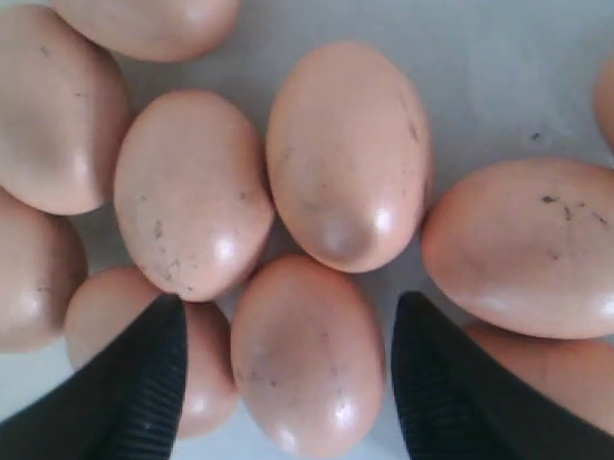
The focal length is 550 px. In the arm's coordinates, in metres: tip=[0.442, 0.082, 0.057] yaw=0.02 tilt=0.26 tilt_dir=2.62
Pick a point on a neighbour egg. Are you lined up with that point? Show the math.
Neighbour egg: at (538, 242)
Going straight down, the gripper lands at: (305, 298)
Gap right in the picture ≈ 0.049 m
Gap up in the picture ≈ 0.022 m
Picture right, in the arm's axes = (cos(yaw), sin(yaw)) = (cos(0.02), sin(0.02)) = (1.000, 0.020)
Picture up, in the arm's axes = (-sin(yaw), cos(yaw)) = (-0.020, 1.000)
Move = gap right × picture right + gap up × picture up = 0.049 × (1.000, 0.020) + 0.022 × (-0.020, 1.000) = (0.049, 0.023) m
New position = tip + move = (0.442, 0.082) + (0.049, 0.023) = (0.491, 0.105) m
Length of the move = √(0.049² + 0.023²) = 0.054 m
Lined up (within 0.02 m)? 0.054 ≥ 0.02, so no
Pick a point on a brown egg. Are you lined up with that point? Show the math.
Brown egg: at (45, 92)
Going straight down, the gripper lands at: (305, 298)
Gap right in the picture ≈ -0.066 m
Gap up in the picture ≈ 0.048 m
Picture right, in the arm's axes = (cos(yaw), sin(yaw)) = (cos(0.02), sin(0.02)) = (1.000, 0.020)
Picture up, in the arm's axes = (-sin(yaw), cos(yaw)) = (-0.020, 1.000)
Move = gap right × picture right + gap up × picture up = -0.066 × (1.000, 0.020) + 0.048 × (-0.020, 1.000) = (-0.067, 0.047) m
New position = tip + move = (0.442, 0.082) + (-0.067, 0.047) = (0.375, 0.129) m
Length of the move = √((-0.067)² + 0.047²) = 0.082 m
Lined up (within 0.02 m)? 0.082 ≥ 0.02, so no
